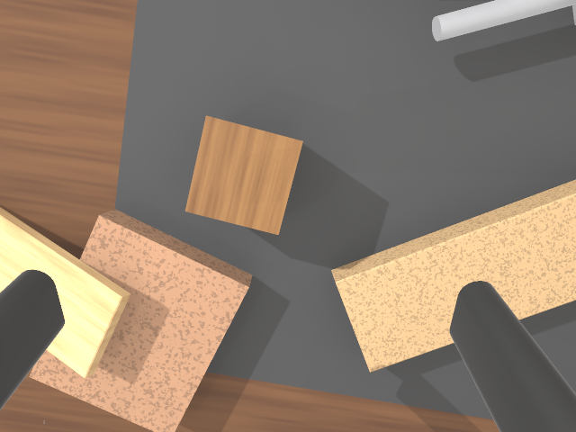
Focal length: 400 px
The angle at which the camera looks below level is 80°.
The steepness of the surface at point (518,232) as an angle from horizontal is 0°.
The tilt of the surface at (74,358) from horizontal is 17°.
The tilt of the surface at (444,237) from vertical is 1°.
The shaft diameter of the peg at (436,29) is 1.0 cm.
